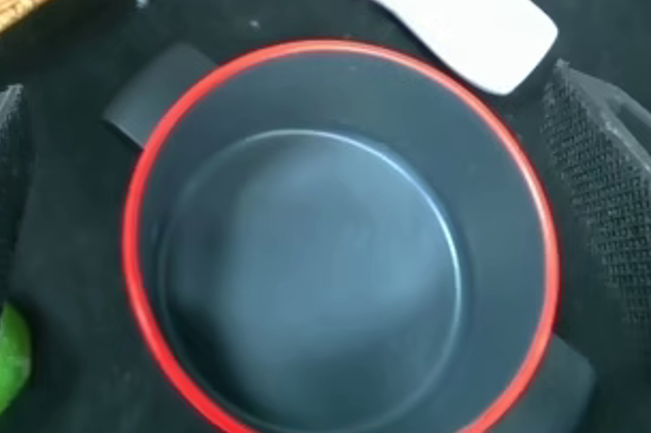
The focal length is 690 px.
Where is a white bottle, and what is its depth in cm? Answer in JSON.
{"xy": [489, 33], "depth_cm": 30.8}
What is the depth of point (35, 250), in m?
0.288
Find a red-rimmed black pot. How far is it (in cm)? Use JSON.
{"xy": [342, 244], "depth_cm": 29.8}
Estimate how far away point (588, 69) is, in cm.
34.2
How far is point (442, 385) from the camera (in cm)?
26.6
